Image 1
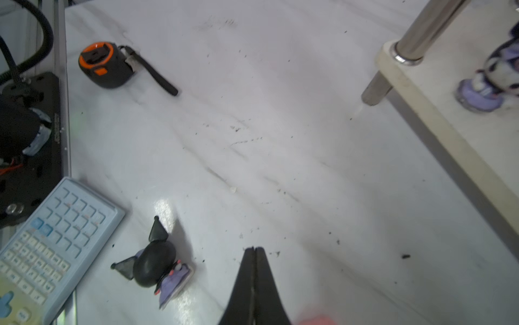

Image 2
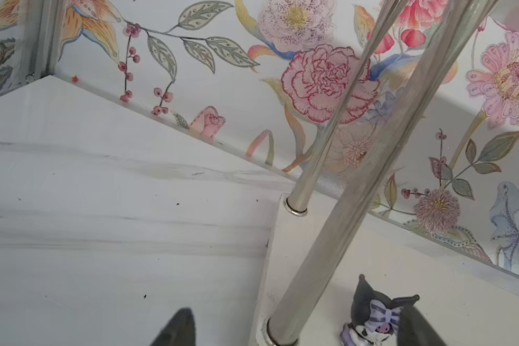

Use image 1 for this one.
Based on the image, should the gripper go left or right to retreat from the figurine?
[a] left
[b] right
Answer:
b
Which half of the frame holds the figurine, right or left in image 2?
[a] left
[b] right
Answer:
b
